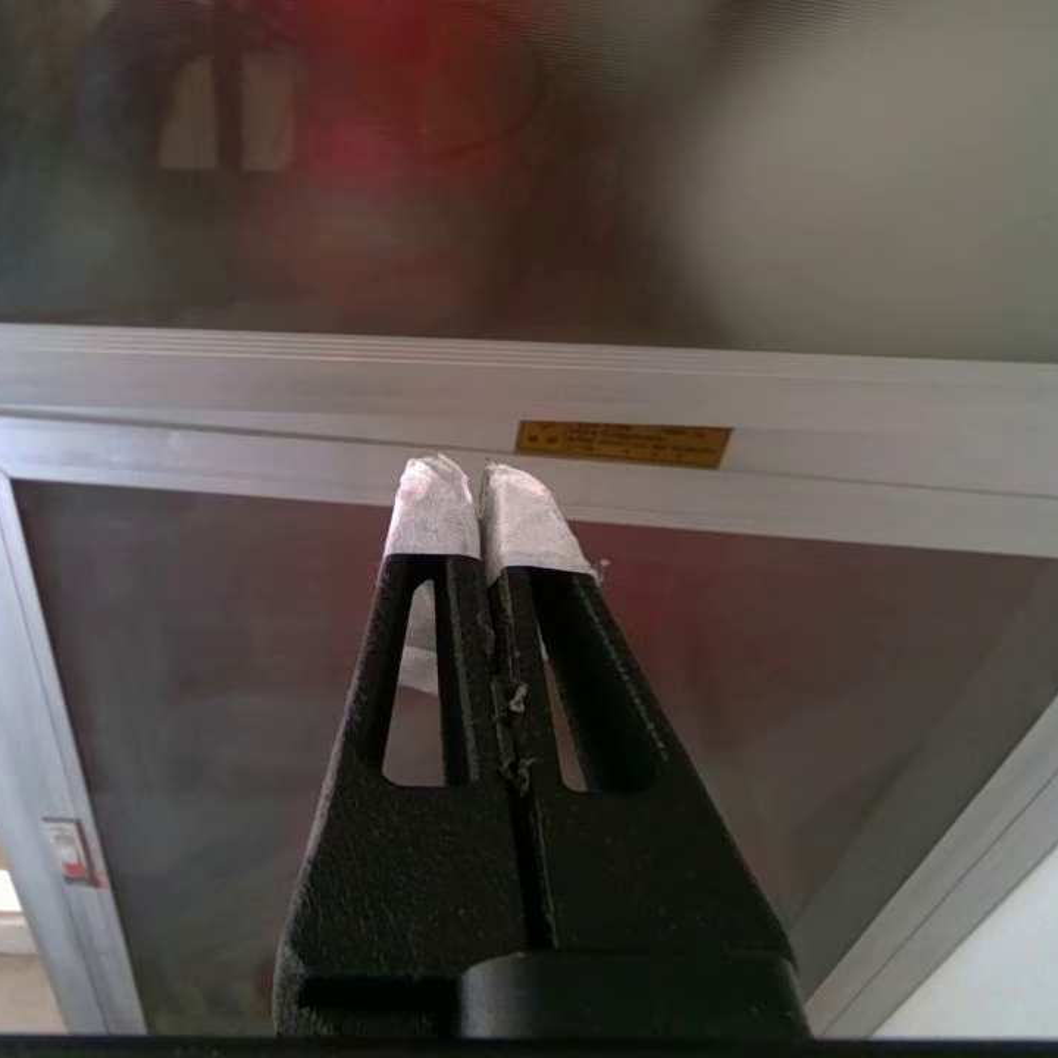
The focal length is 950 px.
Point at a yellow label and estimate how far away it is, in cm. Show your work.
Pixel: (622, 443)
Endpoints: (516, 440), (726, 448)
Apparent size = √((726 − 516)² + (448 − 440)²) = 210 px
True size ≈ 8.8 cm
Distance = focal length × true size / apparent size = 950 × 8.8 / 210 = 39.8 cm
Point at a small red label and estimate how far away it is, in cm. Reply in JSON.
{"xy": [69, 848], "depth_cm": 65.0}
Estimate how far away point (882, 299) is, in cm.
37.3
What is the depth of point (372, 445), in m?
0.408
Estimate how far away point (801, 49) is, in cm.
32.3
